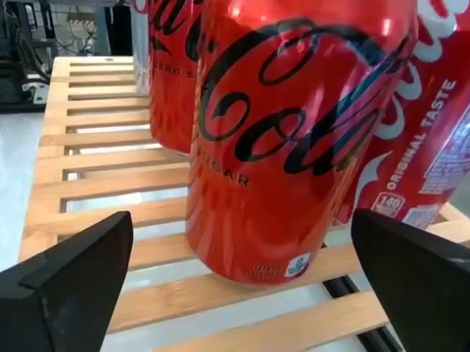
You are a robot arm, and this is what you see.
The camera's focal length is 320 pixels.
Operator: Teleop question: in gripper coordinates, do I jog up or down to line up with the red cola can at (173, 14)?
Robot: Up.
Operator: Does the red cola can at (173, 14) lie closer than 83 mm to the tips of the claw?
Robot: No.
